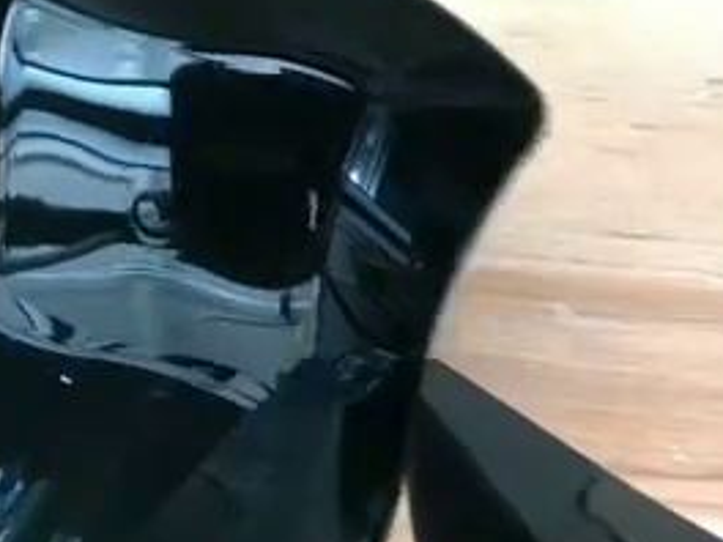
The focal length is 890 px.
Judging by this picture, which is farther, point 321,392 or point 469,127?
point 469,127

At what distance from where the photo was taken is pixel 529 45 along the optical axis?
0.118 metres

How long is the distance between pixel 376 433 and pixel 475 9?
5.7cm

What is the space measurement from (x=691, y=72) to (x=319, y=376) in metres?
0.062

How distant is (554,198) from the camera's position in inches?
4.93

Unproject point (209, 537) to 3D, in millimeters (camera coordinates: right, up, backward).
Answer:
(-11, -19, -63)

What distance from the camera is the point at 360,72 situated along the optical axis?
0.110 metres

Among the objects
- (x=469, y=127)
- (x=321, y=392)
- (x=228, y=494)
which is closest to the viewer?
(x=228, y=494)

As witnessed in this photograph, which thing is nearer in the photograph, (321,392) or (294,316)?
(321,392)

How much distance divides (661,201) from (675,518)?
64mm

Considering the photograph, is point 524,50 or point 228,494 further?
point 524,50

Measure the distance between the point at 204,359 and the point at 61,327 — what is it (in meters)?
0.022

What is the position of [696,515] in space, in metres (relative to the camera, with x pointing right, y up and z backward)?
(0.050, -0.037, -0.138)

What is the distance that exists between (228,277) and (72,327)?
0.083 feet

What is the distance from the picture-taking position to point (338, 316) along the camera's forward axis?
116mm

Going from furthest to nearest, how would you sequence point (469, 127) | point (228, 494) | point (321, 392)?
point (469, 127), point (321, 392), point (228, 494)

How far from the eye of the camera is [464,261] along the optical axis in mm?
128

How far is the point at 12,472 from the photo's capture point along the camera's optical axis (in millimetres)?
125

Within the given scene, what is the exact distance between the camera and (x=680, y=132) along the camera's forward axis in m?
0.119

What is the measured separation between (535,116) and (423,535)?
57 millimetres

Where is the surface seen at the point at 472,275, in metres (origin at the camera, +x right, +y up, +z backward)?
(0.016, 0.000, -0.130)

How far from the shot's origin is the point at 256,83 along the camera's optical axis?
11.1 cm

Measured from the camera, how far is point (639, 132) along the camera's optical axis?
12.0cm
